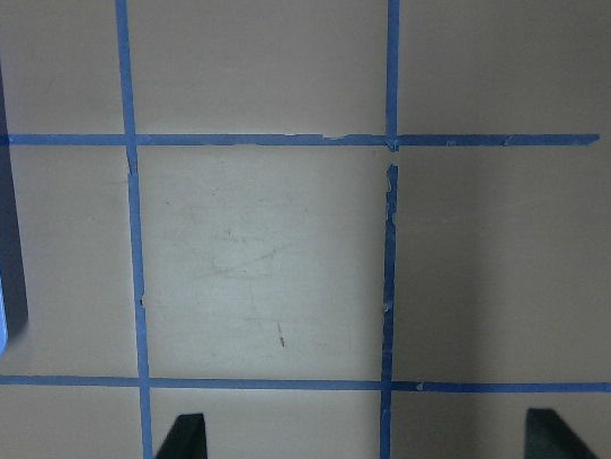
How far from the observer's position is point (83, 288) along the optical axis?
1.680 feet

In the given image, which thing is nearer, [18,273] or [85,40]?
[85,40]

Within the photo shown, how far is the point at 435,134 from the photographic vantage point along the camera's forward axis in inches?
18.38

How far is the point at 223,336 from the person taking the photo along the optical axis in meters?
0.513

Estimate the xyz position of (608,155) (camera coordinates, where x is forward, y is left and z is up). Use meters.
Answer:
(0.461, -0.273, 0.067)

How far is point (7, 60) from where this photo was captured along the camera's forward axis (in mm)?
477

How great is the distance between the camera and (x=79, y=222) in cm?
50.0

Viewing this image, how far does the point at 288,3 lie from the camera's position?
1.490 feet

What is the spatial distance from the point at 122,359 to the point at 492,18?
0.470 meters

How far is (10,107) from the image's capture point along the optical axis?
0.484 metres

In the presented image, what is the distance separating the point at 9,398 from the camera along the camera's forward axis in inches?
21.19

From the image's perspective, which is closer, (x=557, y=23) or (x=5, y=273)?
(x=557, y=23)

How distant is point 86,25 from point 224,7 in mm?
125

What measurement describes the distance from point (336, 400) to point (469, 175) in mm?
254

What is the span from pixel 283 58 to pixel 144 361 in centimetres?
32.1

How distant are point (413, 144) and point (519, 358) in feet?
0.760

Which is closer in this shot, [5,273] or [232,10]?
[232,10]

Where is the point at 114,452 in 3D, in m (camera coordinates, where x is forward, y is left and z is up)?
(0.542, 0.197, -0.230)

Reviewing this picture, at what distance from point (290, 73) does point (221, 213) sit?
14.2 cm

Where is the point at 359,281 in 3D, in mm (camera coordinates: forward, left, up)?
(495, -51, -49)

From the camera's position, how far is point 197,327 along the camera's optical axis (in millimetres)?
513
